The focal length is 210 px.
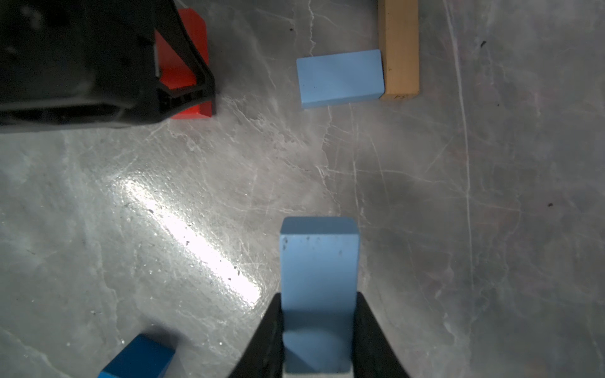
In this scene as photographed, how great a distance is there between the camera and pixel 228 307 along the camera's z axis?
0.16 m

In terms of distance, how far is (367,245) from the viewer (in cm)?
16.9

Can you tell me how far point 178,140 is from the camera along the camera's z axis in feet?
0.52

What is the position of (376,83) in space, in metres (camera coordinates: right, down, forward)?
(0.050, -0.068, 0.150)

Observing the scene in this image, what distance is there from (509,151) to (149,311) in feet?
1.01

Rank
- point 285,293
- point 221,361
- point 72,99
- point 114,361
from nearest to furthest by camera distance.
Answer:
point 72,99 < point 285,293 < point 114,361 < point 221,361

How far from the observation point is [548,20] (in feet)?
0.57

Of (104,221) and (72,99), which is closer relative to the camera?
(72,99)

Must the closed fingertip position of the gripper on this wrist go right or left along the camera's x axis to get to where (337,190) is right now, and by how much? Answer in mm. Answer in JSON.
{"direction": "right", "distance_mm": 20}

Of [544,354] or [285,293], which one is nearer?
[285,293]

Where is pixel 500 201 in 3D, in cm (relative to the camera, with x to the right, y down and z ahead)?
(16.1, 1.2, 17.6)

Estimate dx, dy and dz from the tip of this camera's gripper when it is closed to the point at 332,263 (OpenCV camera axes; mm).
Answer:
(4, -25, -18)

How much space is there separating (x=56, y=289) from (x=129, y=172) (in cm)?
9.5

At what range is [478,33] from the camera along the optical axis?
0.17m

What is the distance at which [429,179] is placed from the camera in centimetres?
17.1

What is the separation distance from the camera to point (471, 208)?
0.17 meters

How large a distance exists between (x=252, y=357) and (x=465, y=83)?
0.718 ft

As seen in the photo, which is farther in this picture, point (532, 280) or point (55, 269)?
point (532, 280)

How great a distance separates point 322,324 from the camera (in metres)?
0.08

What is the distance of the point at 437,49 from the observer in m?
0.17

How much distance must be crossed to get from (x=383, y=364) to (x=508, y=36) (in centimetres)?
24.2

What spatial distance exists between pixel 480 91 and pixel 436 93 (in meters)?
0.04

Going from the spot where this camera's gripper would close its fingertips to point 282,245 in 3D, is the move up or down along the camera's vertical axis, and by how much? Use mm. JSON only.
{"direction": "up", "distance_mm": 31}

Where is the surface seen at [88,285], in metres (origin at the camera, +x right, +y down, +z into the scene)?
(-0.160, 0.068, 0.156)

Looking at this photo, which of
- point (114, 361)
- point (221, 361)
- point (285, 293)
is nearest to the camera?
point (285, 293)

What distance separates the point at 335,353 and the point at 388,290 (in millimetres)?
104

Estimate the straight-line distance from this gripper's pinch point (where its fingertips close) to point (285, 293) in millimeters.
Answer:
25
